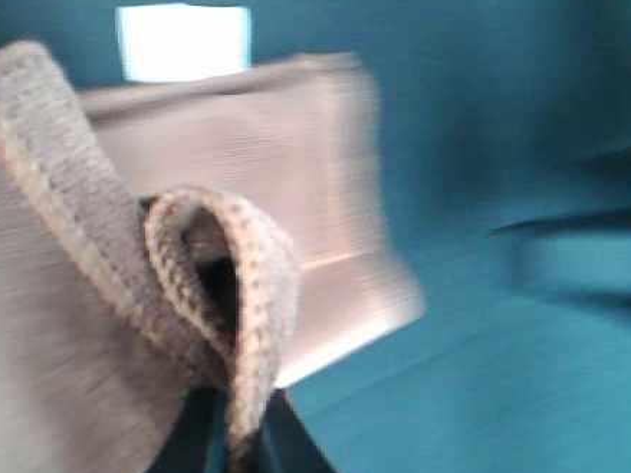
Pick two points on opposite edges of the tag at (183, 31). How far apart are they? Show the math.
Physical size ≈ 2.6 cm
Edge pixels: (182, 4), (186, 81)
Size in pixels = √((186 - 182)² + (81 - 4)²) = 77 px
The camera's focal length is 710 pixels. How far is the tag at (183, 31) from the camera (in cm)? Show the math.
Distance from the camera = focal length · physical size / size in pixels = 710 · 2.6 / 77 = 24.0 cm
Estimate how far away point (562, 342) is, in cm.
36.3
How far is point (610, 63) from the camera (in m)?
0.373
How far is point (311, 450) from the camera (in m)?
0.095
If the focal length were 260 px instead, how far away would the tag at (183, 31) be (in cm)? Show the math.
Distance from the camera = focal length · physical size / size in pixels = 260 · 2.6 / 77 = 8.8 cm
